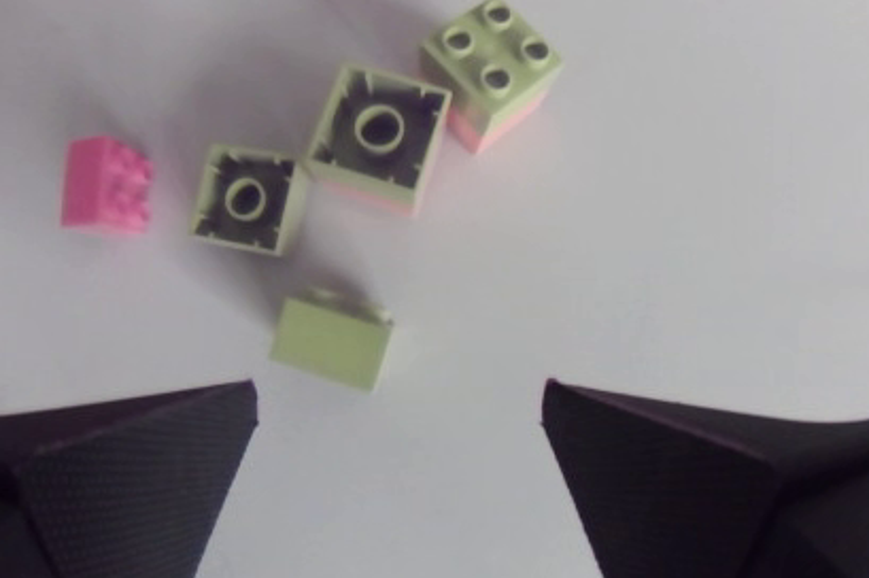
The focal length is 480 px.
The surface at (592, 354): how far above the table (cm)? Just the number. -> 0.0
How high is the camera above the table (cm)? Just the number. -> 16.4
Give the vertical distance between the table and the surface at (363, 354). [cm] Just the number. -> 3.1
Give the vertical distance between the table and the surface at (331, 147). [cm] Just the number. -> 3.7
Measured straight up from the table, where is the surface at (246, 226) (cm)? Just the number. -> 1.9
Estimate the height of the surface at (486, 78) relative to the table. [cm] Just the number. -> 4.0
